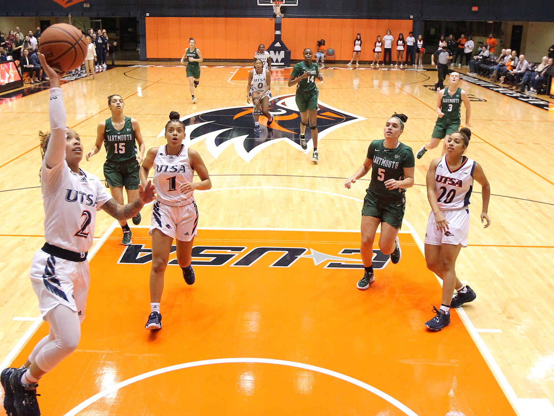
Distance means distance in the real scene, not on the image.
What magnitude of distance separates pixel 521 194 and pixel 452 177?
4.93 m

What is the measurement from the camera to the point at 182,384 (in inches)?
168

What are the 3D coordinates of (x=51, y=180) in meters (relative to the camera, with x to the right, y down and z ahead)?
(-1.44, -0.17, 3.41)

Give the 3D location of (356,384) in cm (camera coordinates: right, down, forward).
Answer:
(63, 139, 435)

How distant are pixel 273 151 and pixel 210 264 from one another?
5.80 metres

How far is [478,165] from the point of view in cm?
527

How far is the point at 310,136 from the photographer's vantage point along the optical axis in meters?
13.4

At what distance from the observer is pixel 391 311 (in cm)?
554

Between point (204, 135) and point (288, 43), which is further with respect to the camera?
point (288, 43)

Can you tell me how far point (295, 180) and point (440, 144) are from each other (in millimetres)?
4688

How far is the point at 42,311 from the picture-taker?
3.53 m

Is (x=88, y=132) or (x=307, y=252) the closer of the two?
(x=307, y=252)

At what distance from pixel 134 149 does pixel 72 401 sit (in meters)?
3.74

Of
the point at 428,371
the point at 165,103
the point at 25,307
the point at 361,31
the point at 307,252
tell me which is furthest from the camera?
the point at 361,31

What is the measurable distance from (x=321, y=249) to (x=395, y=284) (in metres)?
1.18

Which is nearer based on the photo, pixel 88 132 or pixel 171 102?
pixel 88 132

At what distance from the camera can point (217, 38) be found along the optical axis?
31370 millimetres

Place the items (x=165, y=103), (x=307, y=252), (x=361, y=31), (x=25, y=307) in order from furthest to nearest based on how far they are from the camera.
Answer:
(x=361, y=31)
(x=165, y=103)
(x=307, y=252)
(x=25, y=307)

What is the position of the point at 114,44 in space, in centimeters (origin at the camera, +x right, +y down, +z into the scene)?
(-908, -914, 3005)

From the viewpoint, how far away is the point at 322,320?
5.30 metres

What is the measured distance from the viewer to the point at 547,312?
18.7 ft

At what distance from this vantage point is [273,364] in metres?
4.57

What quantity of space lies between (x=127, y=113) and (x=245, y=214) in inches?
343
